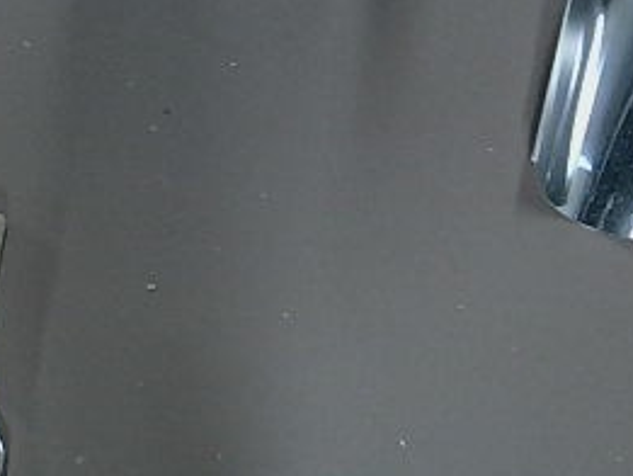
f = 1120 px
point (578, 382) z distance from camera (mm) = 454
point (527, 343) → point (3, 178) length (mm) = 221
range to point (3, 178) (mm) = 452
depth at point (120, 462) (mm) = 451
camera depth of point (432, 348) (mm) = 453
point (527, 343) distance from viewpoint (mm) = 454
